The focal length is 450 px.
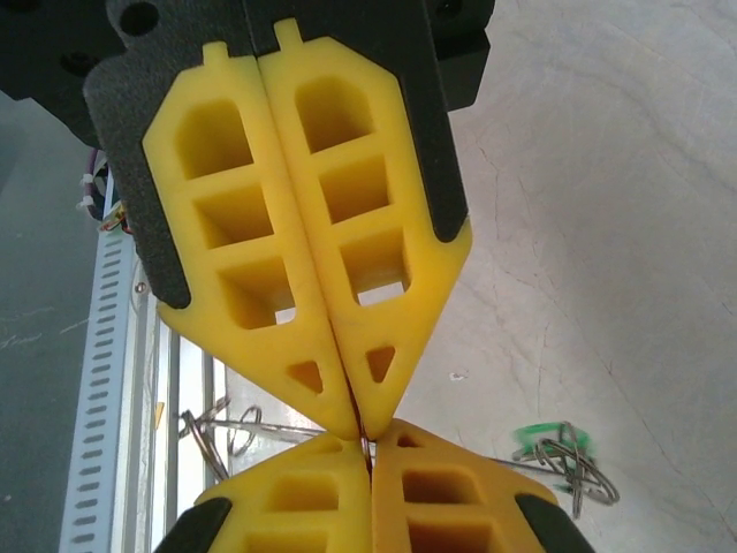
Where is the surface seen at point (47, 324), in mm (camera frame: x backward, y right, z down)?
(-400, -281, 41)

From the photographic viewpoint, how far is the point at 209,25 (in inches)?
2.59

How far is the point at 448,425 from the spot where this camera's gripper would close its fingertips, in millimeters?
206

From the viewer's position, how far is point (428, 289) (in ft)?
0.228

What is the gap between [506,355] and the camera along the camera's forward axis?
29.2 centimetres

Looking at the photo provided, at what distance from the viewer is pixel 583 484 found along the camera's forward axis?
0.253 meters

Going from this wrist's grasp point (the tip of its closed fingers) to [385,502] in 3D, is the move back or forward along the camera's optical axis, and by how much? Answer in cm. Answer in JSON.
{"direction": "back", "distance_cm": 3.0}

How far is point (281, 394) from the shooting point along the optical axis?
2.80 inches

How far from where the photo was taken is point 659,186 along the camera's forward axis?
1.028 ft

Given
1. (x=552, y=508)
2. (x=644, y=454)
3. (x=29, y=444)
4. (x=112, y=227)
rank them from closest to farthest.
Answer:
1. (x=552, y=508)
2. (x=644, y=454)
3. (x=29, y=444)
4. (x=112, y=227)

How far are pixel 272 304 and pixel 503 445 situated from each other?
0.235m

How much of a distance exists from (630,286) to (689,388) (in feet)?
0.225

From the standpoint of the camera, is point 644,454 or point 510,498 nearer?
point 510,498

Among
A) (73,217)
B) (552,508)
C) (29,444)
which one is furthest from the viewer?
(73,217)

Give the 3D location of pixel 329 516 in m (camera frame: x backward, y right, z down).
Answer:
(-0.060, -0.004, 0.032)

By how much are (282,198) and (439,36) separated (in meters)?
0.063

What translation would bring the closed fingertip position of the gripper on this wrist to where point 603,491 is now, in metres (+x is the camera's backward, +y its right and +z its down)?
(-0.157, 0.133, 0.084)

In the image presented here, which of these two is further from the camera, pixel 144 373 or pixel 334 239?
pixel 144 373

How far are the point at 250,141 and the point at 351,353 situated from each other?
0.116 feet

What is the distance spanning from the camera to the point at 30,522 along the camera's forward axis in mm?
327

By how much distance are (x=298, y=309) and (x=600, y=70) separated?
0.399m

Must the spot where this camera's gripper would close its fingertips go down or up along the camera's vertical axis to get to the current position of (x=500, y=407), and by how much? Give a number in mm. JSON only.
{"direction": "down", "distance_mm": 45}

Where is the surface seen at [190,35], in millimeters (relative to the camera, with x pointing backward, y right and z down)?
(-66, -25, -36)

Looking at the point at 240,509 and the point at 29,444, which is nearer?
the point at 240,509

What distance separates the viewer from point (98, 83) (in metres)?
0.065

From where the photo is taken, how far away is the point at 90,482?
0.328 metres

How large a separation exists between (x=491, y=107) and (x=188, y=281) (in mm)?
365
